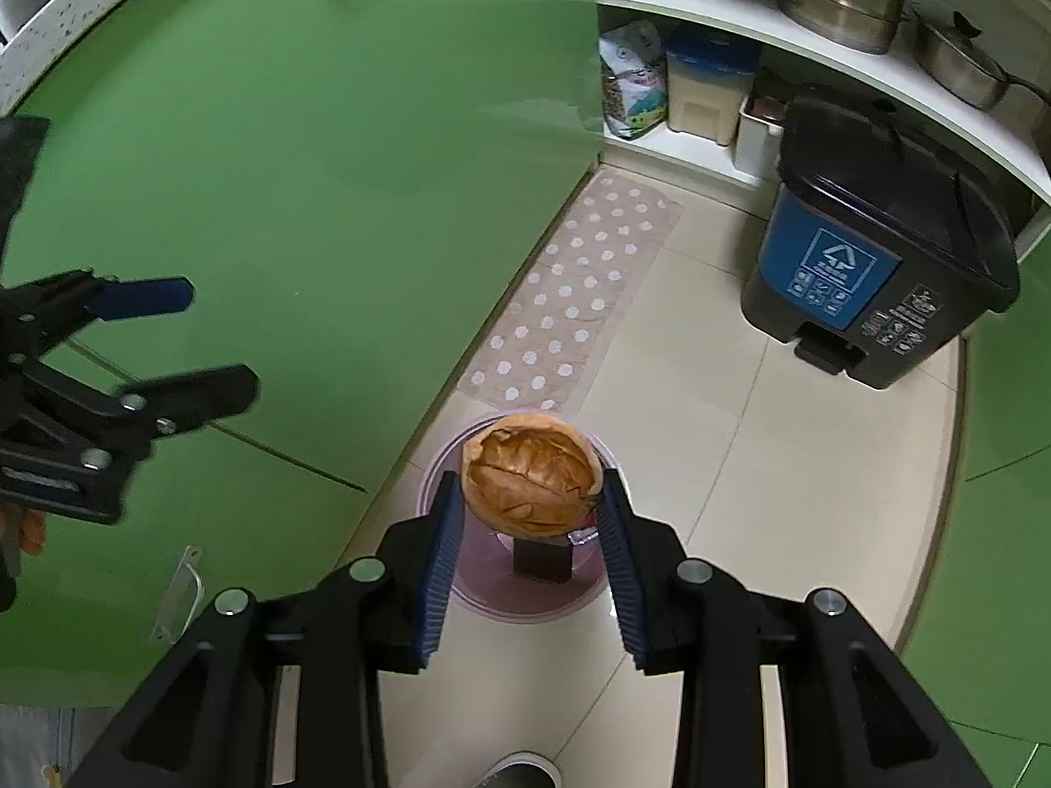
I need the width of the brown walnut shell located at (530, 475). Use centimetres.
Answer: About 3.7 centimetres
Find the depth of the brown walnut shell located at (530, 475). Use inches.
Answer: About 4.7 inches
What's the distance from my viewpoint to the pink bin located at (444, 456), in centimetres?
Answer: About 46.8 centimetres
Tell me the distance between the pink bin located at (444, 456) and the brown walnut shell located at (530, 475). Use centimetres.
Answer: About 36.5 centimetres
